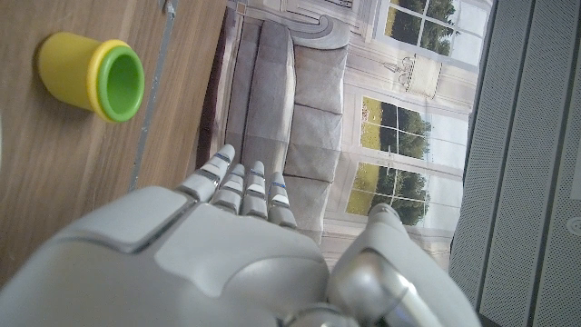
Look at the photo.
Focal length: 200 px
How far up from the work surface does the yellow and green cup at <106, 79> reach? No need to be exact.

0.04 meters

